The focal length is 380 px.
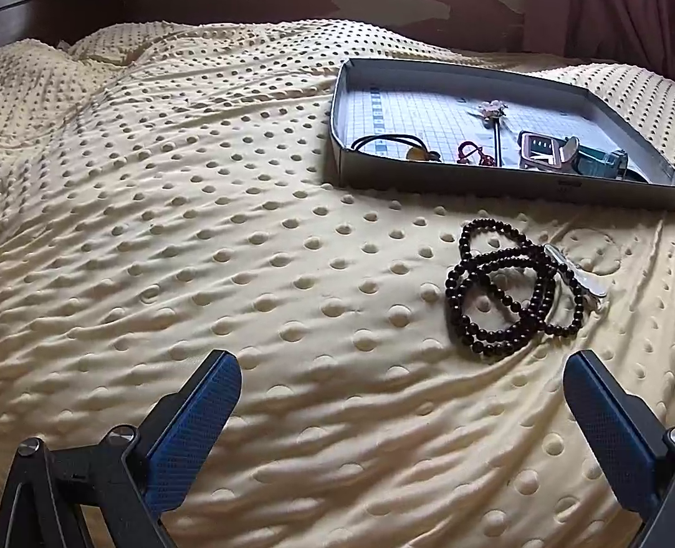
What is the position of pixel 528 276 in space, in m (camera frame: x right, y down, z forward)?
(0.114, 0.003, 0.209)

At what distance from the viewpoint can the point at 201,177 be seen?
252mm

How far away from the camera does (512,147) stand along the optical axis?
333 mm

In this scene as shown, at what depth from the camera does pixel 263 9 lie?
1044 millimetres

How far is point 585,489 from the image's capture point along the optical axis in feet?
0.38

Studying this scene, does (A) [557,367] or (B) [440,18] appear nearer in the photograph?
(A) [557,367]

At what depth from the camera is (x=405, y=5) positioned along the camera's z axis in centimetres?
96.6

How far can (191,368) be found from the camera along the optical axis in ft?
0.49

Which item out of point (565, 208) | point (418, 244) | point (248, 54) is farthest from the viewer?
point (248, 54)

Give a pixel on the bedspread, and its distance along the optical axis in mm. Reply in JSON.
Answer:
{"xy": [210, 230], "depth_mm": 209}

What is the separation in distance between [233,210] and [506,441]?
0.19m

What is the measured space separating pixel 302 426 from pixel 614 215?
28.9 centimetres

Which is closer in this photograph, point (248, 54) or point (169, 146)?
point (169, 146)

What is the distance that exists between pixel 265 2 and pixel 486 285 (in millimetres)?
1267

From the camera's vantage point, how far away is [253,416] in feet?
0.46

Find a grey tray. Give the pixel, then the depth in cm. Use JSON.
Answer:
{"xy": [615, 193], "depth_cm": 25.6}

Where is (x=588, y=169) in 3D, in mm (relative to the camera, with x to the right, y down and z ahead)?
(215, -89, 272)

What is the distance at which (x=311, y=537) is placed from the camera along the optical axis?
0.12 meters

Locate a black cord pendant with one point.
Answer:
(397, 146)

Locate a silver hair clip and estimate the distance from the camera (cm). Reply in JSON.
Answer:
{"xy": [595, 288], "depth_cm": 19.4}

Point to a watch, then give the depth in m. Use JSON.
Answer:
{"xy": [546, 149], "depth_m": 0.292}

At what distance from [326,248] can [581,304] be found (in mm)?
150
